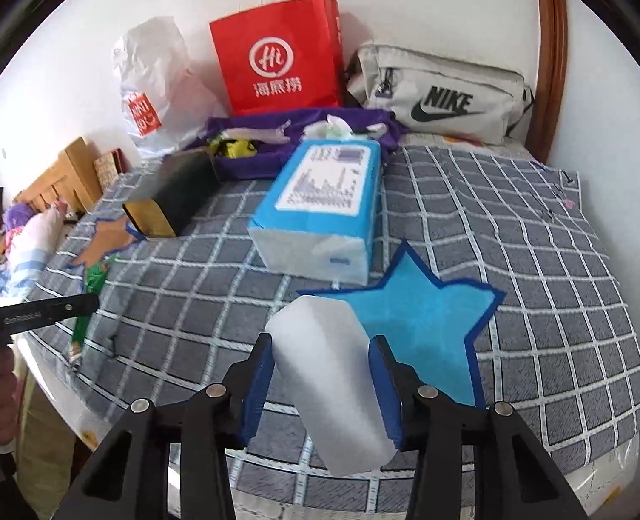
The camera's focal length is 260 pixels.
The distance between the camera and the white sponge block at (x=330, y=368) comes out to one hundred three millimetres.
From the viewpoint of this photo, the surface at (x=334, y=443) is ninety-three millimetres away.
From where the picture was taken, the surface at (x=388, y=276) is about two hundred eleven millimetres away.
